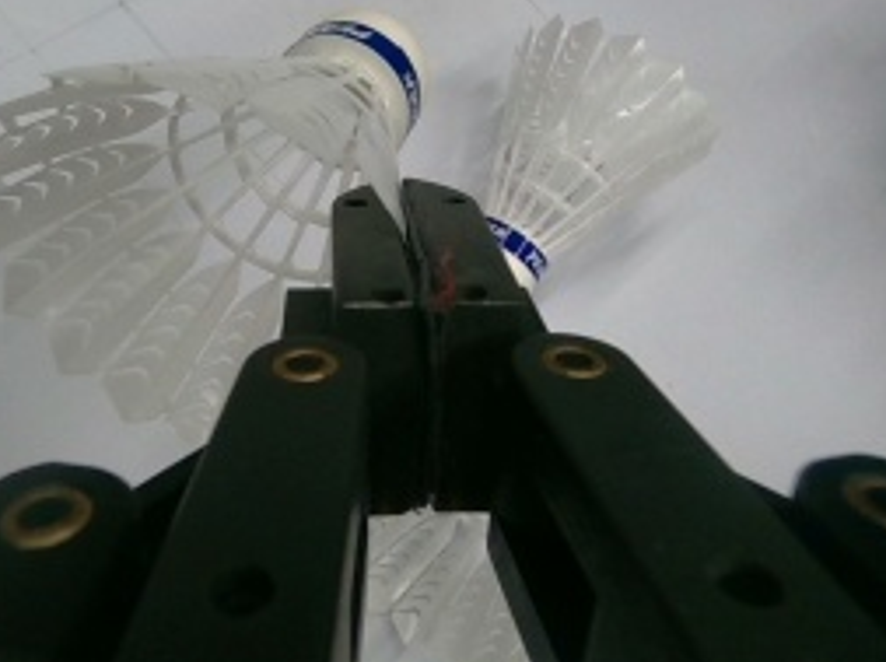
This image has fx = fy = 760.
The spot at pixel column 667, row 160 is 4.3 cm above the tabletop.
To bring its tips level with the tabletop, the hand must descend 10.2 cm.
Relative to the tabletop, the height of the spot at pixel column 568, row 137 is 4.0 cm.
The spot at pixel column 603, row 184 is 3.8 cm above the tabletop.
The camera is 19.8 cm above the tabletop.
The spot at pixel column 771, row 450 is 0.0 cm above the tabletop.
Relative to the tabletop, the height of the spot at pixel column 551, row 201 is 3.2 cm.
